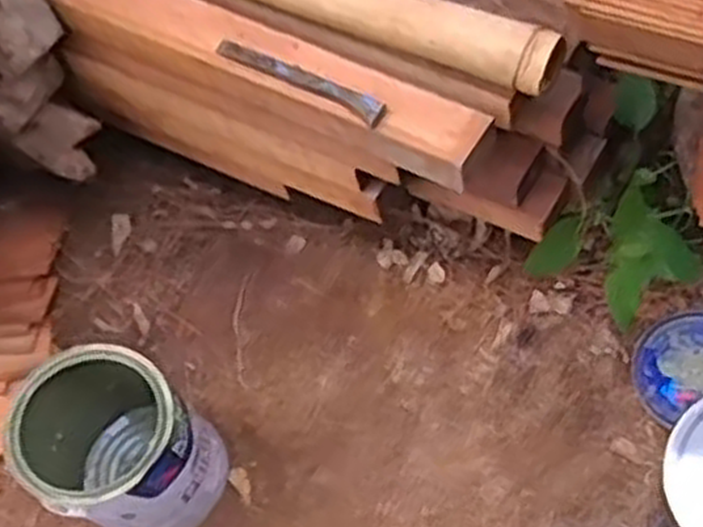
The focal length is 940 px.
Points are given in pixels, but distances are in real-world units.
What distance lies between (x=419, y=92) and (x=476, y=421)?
38.5cm

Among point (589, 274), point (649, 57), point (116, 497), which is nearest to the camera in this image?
point (649, 57)

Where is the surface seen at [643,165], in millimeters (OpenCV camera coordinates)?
(347, -117, 1109)

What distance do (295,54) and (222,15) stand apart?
0.093 meters

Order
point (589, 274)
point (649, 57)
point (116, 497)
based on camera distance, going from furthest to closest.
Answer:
point (589, 274)
point (116, 497)
point (649, 57)

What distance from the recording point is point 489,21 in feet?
2.916

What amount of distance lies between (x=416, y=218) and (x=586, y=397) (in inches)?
12.29

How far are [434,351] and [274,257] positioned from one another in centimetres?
24.0

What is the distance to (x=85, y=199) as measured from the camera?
4.299ft

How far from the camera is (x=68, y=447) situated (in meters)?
1.038

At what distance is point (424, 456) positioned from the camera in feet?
3.541

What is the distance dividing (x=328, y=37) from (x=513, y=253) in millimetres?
349

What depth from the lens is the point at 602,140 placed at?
43.50 inches

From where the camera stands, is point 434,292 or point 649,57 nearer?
point 649,57

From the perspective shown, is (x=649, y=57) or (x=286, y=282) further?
(x=286, y=282)

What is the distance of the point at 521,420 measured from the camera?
1086 mm

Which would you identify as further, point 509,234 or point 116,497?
point 509,234

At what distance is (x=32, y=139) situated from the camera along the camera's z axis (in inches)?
47.17

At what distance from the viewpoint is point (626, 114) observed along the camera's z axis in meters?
1.121

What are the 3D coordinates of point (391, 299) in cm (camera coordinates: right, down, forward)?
(5.1, 4.6, 117.6)

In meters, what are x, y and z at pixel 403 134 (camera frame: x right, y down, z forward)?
(0.053, -0.121, 0.932)

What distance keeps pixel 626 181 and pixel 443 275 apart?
0.248 meters

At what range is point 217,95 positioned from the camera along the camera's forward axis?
1.061 meters
